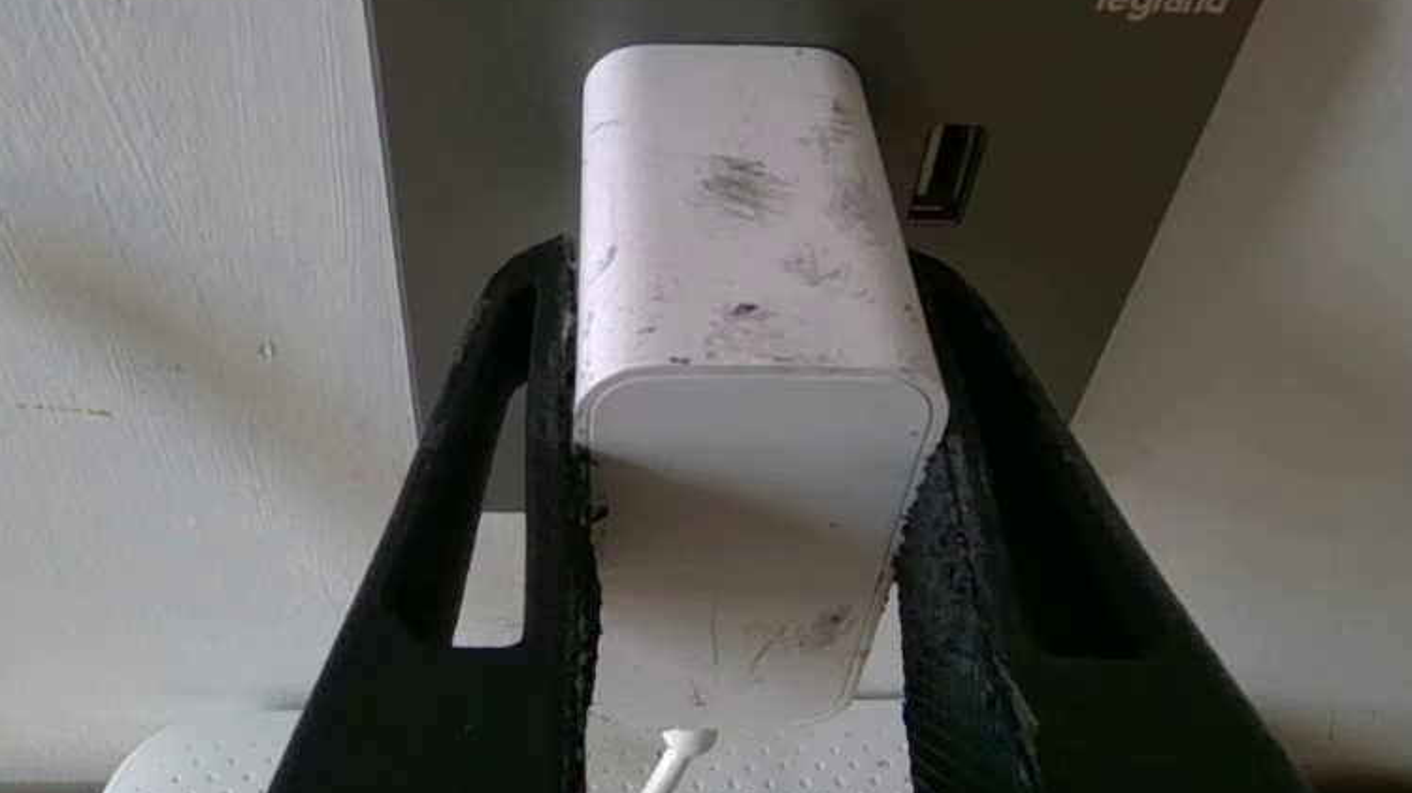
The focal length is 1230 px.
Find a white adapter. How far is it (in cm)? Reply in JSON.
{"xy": [743, 243], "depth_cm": 10.3}
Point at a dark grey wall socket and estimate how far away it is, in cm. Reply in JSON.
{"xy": [1107, 130], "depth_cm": 13.0}
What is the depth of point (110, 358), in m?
0.163
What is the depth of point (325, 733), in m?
0.076
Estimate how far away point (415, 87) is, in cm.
12.4
